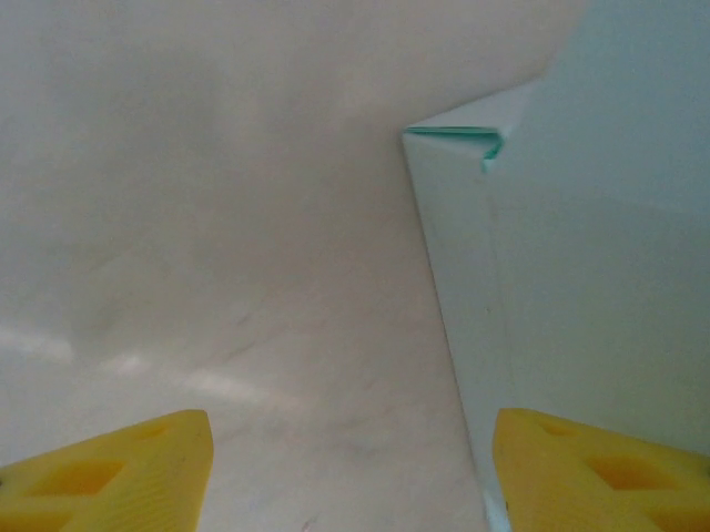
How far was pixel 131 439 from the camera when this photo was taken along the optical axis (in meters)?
0.076

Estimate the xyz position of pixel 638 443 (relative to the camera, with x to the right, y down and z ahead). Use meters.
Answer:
(0.048, 0.029, 0.071)

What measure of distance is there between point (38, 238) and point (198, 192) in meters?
0.036

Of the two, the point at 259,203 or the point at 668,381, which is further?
the point at 259,203

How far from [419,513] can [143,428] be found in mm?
140

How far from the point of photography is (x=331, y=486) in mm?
154

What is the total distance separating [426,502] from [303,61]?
170 millimetres

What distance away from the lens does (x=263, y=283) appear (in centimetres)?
12.0

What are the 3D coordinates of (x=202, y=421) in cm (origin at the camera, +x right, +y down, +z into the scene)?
(-3.0, 3.1, 8.8)

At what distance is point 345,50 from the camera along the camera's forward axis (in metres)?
0.108

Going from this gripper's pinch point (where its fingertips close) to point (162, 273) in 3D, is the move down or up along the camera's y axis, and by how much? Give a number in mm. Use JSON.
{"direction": "up", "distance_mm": 34}

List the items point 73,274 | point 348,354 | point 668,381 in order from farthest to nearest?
point 348,354
point 73,274
point 668,381

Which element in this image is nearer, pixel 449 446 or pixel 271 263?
pixel 271 263

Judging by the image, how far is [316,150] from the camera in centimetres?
11.4

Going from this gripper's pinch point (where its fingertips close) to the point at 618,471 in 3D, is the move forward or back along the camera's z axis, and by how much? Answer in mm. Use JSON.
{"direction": "back", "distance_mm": 22}

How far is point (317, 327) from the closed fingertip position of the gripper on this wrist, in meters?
0.043

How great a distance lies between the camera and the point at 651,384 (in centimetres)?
8.2

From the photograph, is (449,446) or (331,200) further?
(449,446)

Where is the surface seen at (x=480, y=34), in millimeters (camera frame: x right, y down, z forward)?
(37, -65, 121)

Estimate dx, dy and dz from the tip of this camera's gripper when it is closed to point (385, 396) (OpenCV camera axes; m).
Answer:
(0.012, 0.009, 0.058)

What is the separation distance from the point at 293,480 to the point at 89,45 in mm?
136

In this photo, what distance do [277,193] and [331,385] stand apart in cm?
6.4

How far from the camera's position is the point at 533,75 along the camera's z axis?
5.18 inches

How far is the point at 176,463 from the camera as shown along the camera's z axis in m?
0.077

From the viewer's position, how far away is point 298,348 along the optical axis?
0.131 metres

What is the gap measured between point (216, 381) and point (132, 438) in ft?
0.157

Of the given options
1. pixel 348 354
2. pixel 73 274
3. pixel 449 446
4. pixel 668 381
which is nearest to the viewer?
pixel 668 381
